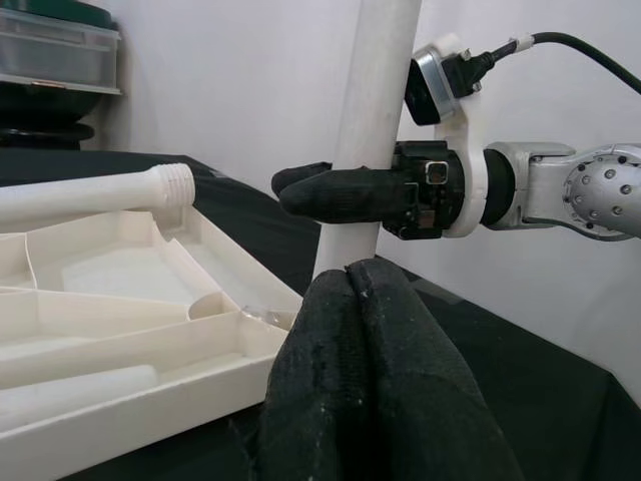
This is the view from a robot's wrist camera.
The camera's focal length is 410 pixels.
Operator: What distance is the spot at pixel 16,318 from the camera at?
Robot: about 0.263 m
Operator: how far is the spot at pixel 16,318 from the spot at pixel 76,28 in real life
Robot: about 0.958 m
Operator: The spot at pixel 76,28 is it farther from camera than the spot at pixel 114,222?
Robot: yep
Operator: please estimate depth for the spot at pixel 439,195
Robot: about 0.245 m
